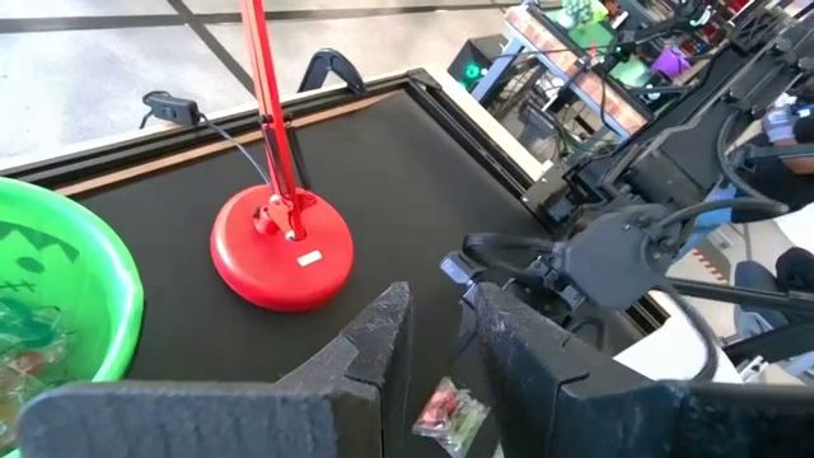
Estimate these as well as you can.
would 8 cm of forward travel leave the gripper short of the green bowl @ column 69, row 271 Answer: Yes.
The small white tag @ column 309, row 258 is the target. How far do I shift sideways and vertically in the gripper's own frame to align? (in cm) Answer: Left 11.5 cm, down 11.6 cm.
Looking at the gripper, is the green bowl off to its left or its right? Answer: Left.
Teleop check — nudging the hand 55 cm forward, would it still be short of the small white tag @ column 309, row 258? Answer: No.
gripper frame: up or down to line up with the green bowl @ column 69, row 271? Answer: Down.
